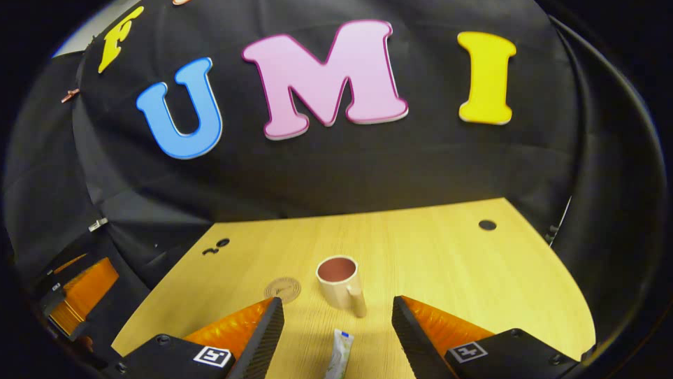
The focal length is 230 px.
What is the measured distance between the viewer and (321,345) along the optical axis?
1.001 ft

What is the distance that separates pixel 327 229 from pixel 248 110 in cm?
44.9

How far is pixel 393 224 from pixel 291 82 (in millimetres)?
506

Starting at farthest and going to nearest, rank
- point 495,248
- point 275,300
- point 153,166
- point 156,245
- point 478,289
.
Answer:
point 156,245 > point 153,166 > point 495,248 > point 478,289 > point 275,300

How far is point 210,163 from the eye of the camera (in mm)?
614

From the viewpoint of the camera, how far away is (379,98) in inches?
19.37

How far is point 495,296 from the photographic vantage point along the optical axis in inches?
11.95

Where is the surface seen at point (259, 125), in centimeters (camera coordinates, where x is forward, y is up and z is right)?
(54.3, 19.1, -19.9)

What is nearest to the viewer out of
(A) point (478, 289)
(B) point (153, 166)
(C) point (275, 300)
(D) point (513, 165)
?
(C) point (275, 300)

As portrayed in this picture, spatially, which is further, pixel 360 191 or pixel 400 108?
pixel 360 191

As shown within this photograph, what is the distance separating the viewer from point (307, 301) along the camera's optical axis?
1.377 feet

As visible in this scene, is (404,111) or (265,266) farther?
(265,266)

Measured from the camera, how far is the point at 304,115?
523mm

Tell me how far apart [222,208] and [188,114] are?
397mm

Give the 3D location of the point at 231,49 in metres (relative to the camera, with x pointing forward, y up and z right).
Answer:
(0.420, 0.405, -0.260)

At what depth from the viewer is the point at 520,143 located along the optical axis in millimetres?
499

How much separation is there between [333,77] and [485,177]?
0.533 m

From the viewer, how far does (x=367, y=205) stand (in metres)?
0.682

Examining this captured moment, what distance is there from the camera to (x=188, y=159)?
60.7 centimetres

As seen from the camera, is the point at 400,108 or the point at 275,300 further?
the point at 400,108

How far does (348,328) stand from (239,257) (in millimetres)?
429

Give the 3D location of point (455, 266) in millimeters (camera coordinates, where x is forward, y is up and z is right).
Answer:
(415, -187, 260)

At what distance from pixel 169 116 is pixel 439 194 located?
86.2 cm
